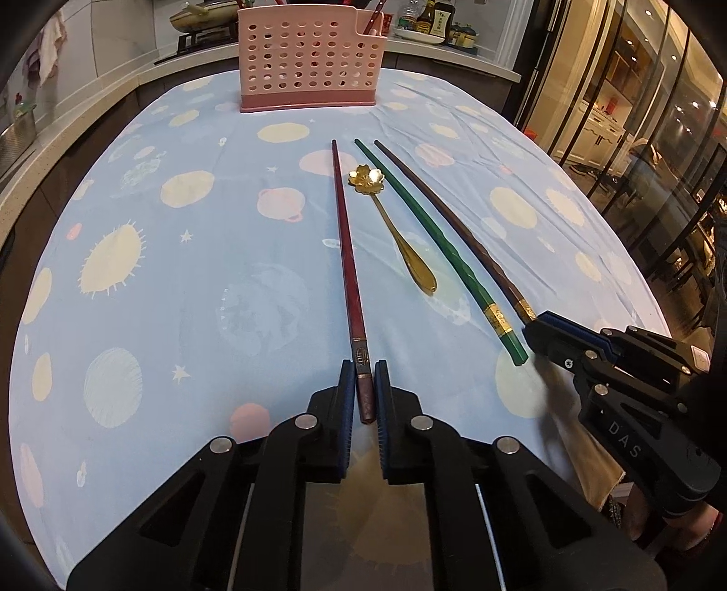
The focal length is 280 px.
Farther one, the spot at pixel <245, 464> or the spot at pixel <381, 280>?
the spot at pixel <381, 280>
Judging from the image, how far is the spot at pixel <227, 489> from the spot at pixel <381, 280>? No need to be exact.
5 inches
How far back from the lens is the spot at pixel <338, 183>? No need to be exact.
8 inches
